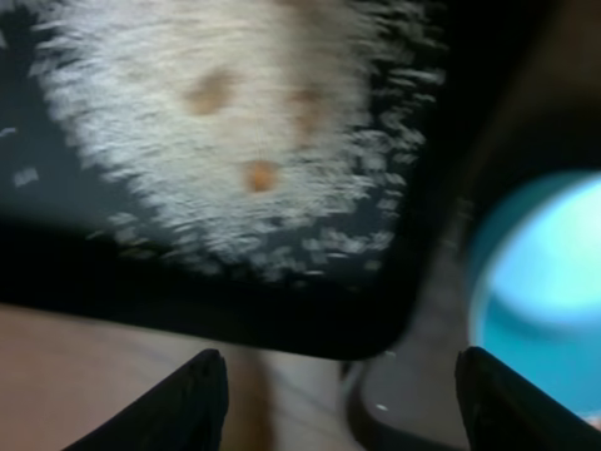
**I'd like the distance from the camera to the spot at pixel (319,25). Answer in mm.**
164 millimetres.

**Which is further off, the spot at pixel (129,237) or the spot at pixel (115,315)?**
The spot at pixel (129,237).

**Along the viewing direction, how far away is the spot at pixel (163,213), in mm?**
197 millimetres.

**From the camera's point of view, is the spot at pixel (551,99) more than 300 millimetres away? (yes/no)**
No.

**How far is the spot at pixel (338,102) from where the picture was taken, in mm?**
176 millimetres.

